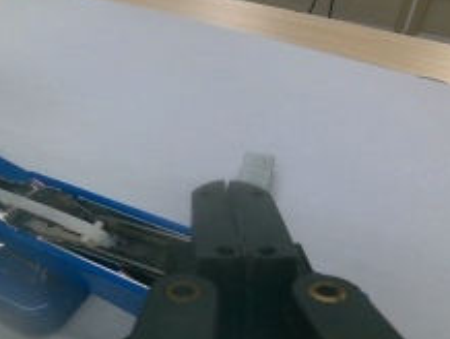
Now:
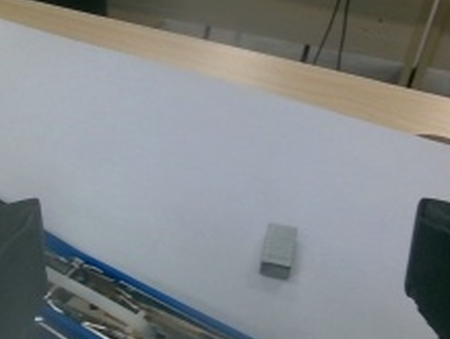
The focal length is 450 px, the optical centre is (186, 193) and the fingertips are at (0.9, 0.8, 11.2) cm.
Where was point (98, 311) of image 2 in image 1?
[55, 227]
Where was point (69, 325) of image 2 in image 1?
[27, 243]
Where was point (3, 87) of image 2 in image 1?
out of view
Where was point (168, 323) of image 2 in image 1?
[130, 231]
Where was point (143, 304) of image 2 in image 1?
[105, 217]
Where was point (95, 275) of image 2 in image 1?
[56, 195]
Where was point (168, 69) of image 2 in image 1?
[151, 12]
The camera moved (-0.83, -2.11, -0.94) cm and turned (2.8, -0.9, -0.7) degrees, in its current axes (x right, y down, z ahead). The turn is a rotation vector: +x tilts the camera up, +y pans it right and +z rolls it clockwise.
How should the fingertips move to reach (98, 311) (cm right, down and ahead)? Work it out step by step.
In image 1: (55, 227)
Lens distortion: small
Without the rotation = (55, 227) rotated by (-2.8, 0.9, 0.7) degrees = (61, 247)
Parallax in y = 247 - 311 = -64 px
Pixels from centre = 247 - 193 = 54 px
Depth = (focal length * move down - pixels from centre * move ahead) / parallax = (450 * (-2.11) - 54 * (-0.94)) / (-64) = (-949.5 - (-50.76)) / (-64) = -898.74 / (-64) = 14.0 cm
Right of the camera = (x - centre x) * depth / focal length = (98 - 186) * 14.0 / 450 = -2.7 cm
Down from the camera = (y - centre y) * depth / focal length = (311 - 193) * 14.0 / 450 = 3.7 cm
From the fingertips = (right, down, depth) - fingertips = (-2.7, 3.7, 14.0) - (0.9, 0.8, 11.2) = (-3.6, 2.9, 2.8) cm
Between the fingers? no
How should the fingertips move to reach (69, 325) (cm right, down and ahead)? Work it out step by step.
In image 1: (27, 243)
Lens distortion: small
Without the rotation = (27, 243) rotated by (-2.8, 0.9, 0.7) degrees = (33, 263)
Parallax in y = 263 - 325 = -62 px
Pixels from centre = 263 - 193 = 70 px
Depth = (focal length * move down - pixels from centre * move ahead) / parallax = (450 * (-2.11) - 70 * (-0.94)) / (-62) = (-949.5 - (-65.8)) / (-62) = -883.7 / (-62) = 14.3 cm
Right of the camera = (x - centre x) * depth / focal length = (69 - 186) * 14.3 / 450 = -3.7 cm
Down from the camera = (y - centre y) * depth / focal length = (325 - 193) * 14.3 / 450 = 4.2 cm
From the fingertips = (right, down, depth) - fingertips = (-3.7, 4.2, 14.3) - (0.9, 0.8, 11.2) = (-4.6, 3.4, 3.1) cm
Between the fingers? no
